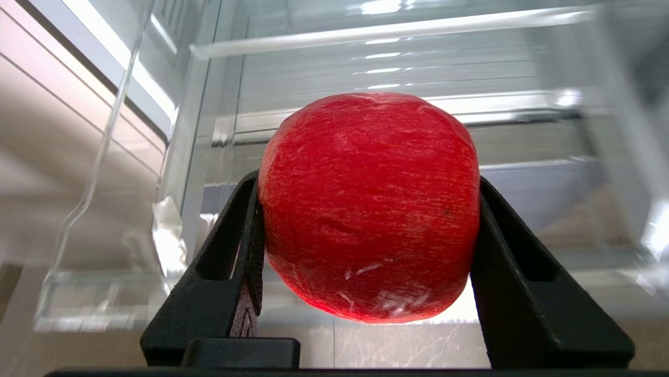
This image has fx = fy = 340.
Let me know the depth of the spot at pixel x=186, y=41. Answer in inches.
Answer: 14.9
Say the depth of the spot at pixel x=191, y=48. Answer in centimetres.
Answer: 38.9
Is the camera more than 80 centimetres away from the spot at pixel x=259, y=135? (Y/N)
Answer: N.
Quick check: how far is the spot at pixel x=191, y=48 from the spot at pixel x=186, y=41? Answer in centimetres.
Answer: 1.0
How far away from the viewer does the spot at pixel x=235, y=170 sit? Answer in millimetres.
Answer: 446
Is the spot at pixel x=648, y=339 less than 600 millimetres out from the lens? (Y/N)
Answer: N.
